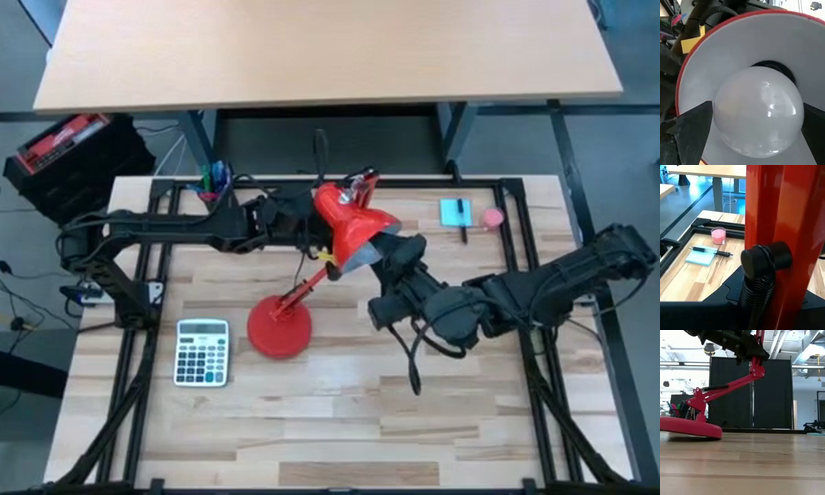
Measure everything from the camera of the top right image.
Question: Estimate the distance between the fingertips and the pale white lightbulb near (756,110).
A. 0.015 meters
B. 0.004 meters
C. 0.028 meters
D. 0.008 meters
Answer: C

